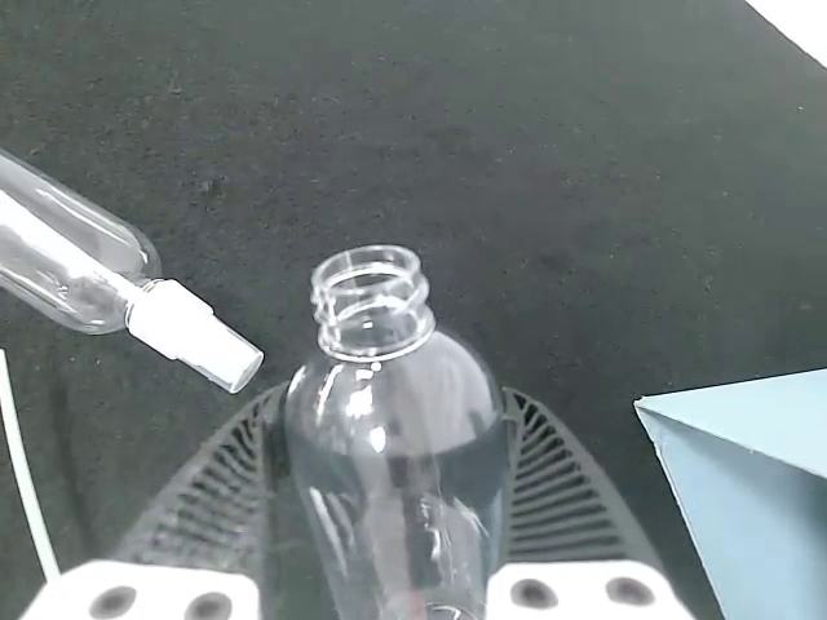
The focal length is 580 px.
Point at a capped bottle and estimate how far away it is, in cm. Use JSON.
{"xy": [79, 264], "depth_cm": 19.8}
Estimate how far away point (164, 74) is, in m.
0.270
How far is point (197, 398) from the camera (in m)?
0.203
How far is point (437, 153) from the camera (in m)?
0.262
